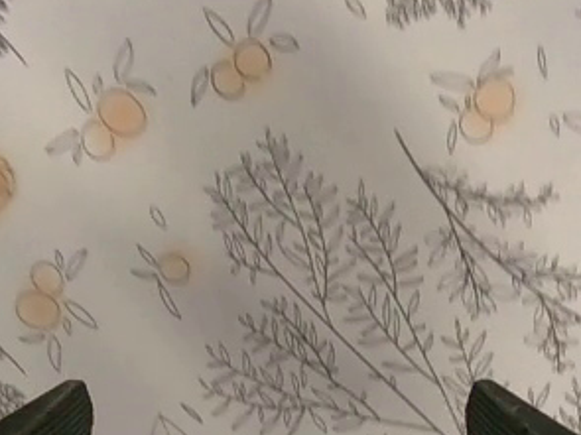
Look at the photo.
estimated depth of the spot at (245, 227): 20.7 cm.
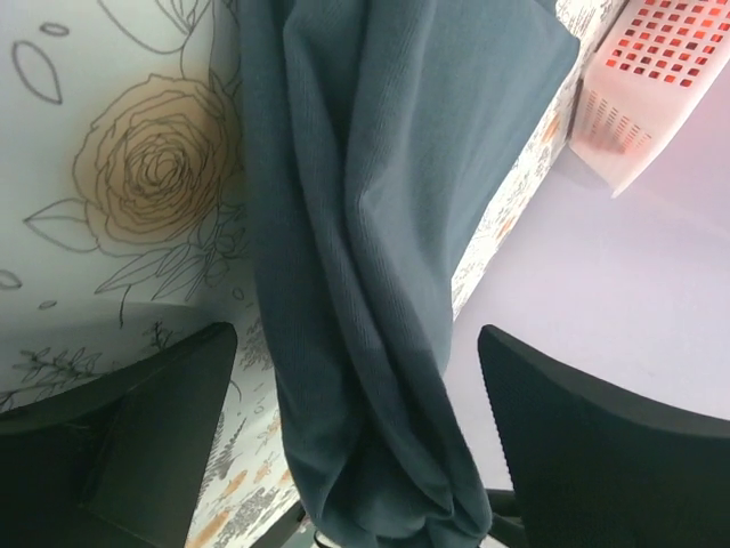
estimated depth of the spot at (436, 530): 14.5 cm.
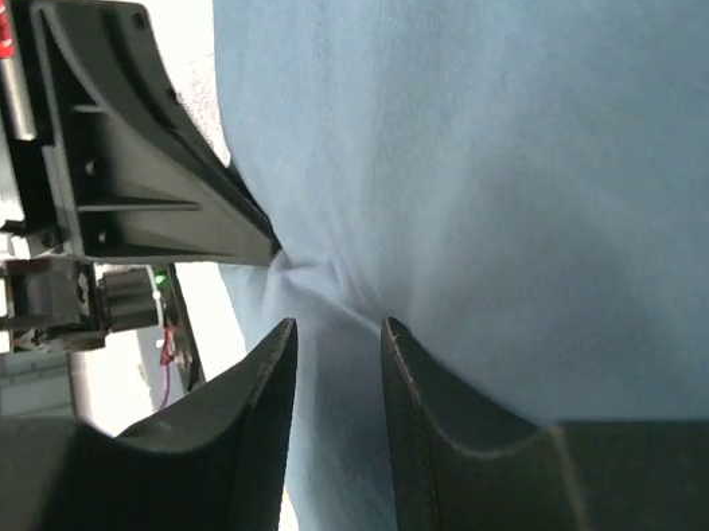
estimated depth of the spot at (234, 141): 20.5 cm.
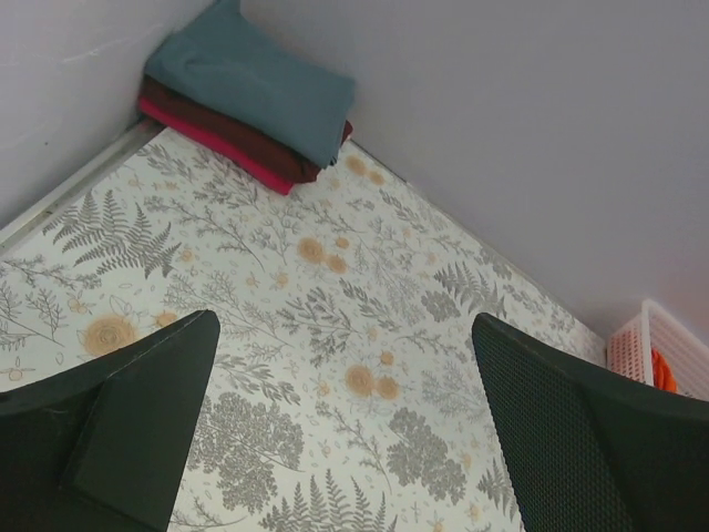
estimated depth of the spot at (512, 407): 11.4 cm.
